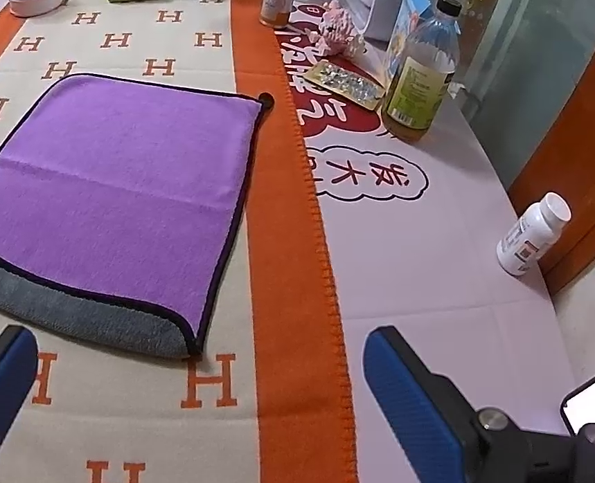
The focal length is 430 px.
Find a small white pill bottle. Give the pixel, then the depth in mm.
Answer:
(533, 234), 417 mm

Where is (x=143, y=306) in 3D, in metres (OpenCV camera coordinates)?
(-0.117, 0.052, 0.309)

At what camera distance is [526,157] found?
25.62 inches

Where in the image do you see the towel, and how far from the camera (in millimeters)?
(102, 205), 384 millimeters

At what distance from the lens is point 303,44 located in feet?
2.153

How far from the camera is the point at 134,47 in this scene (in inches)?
22.02

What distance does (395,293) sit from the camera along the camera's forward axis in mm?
414

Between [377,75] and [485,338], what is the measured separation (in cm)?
44.3

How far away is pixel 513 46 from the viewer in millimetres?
695

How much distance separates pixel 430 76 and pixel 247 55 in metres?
0.282

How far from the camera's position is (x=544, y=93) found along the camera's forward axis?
61.2 centimetres

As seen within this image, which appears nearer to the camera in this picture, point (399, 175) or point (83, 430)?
point (83, 430)

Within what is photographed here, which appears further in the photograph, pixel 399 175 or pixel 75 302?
pixel 399 175

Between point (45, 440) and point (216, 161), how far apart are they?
326 mm

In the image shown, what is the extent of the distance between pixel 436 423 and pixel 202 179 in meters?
0.384

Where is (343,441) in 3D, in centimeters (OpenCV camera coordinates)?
(4.4, 16.2, 32.0)

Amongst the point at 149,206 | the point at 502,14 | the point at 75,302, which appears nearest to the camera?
the point at 75,302

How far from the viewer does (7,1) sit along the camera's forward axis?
0.599 meters

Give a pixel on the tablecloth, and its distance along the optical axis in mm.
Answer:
[442,288], 432 mm

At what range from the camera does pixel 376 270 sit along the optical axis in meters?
0.424
